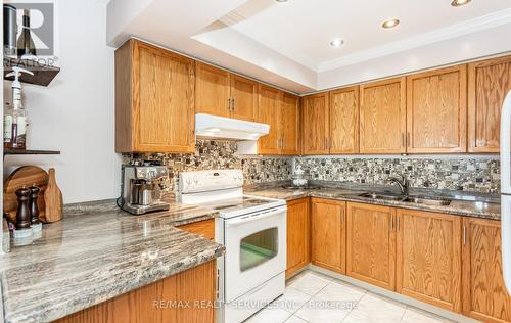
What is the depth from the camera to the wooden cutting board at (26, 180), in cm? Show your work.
Edge pixels: (15, 169), (15, 221)
Physical span across the view: about 29.4 cm
Apparent span = 221 - 169 = 52 px
Focal length: about 250 px
Depth = focal length * physical span / apparent span = 250 * 29.4 / 52 = 141.3 cm
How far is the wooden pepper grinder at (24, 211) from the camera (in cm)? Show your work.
Edge pixels: (23, 187), (23, 229)
Physical span across the view: about 20.4 cm
Apparent span = 229 - 187 = 42 px
Depth = focal length * physical span / apparent span = 250 * 20.4 / 42 = 121.4 cm
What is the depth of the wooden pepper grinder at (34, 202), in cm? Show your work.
Edge pixels: (34, 184), (35, 224)
Physical span across the view: about 21.1 cm
Apparent span = sqrt((35 - 34)^2 + (224 - 184)^2) = 40 px
Depth = focal length * physical span / apparent span = 250 * 21.1 / 40 = 131.9 cm
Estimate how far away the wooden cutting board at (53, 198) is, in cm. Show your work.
Edge pixels: (52, 167), (54, 222)
Physical span across the view: about 32.4 cm
Apparent span = sqrt((54 - 52)^2 + (222 - 167)^2) = 55 px
Depth = focal length * physical span / apparent span = 250 * 32.4 / 55 = 147.3 cm
